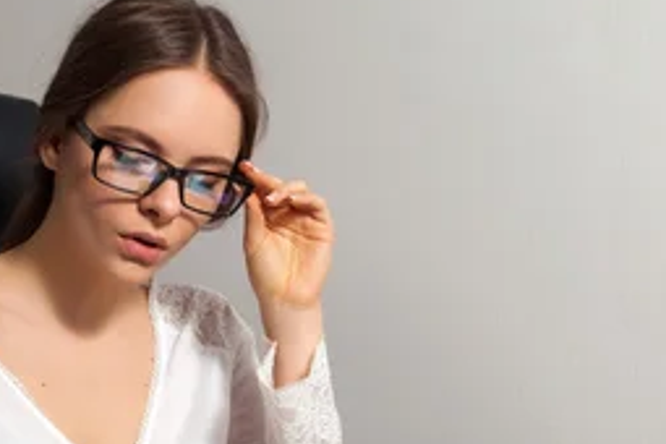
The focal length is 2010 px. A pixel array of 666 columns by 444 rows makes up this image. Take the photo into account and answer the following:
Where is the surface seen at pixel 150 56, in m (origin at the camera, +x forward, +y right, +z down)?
(1.82, -0.16, -0.15)

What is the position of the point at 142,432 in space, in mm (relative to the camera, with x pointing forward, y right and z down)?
(1850, -177, 194)

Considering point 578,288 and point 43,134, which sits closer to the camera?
point 43,134

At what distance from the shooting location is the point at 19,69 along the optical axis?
9.38 ft

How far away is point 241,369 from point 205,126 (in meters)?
0.29

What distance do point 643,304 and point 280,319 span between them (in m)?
0.63

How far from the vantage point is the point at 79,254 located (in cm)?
185

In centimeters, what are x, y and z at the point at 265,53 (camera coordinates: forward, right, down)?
(262, -9, -22)

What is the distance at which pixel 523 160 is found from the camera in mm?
2421

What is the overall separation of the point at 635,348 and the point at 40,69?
0.97 m

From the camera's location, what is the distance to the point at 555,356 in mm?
2409

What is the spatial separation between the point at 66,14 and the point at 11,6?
0.32ft

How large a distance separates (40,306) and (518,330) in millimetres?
758

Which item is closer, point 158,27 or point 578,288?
point 158,27

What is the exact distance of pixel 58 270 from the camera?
1.87 m

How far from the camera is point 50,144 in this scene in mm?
1880

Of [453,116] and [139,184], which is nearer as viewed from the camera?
[139,184]

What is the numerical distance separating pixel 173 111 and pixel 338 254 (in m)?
0.80

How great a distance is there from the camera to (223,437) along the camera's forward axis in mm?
1931

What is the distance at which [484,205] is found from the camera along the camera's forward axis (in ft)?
8.04

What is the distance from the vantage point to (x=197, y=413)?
1.91 metres
